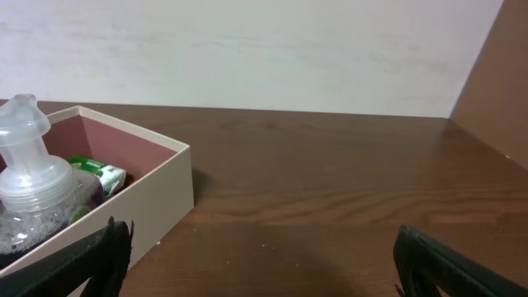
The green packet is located 0.31 m from the end effector's fingertips.
